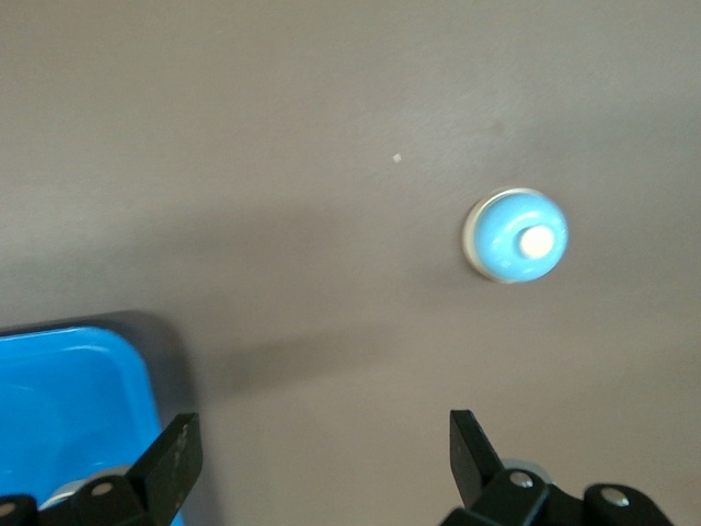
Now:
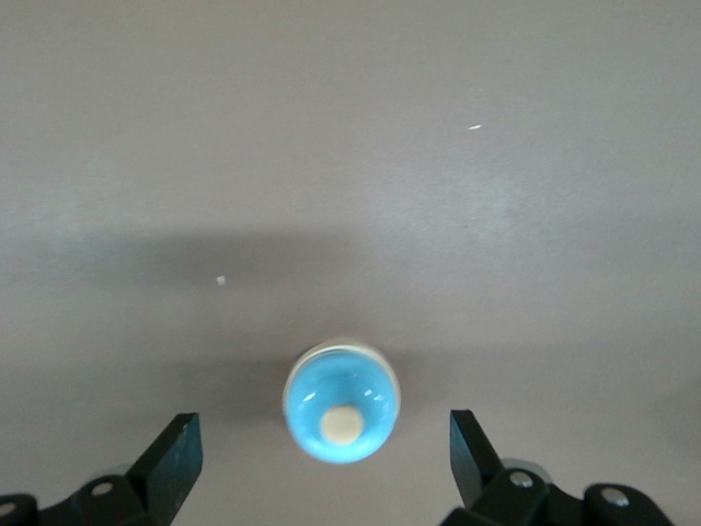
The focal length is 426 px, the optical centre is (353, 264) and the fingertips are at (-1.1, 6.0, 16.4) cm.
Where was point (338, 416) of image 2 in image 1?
[532, 240]
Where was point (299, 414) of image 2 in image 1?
[496, 253]
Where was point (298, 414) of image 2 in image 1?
[495, 254]
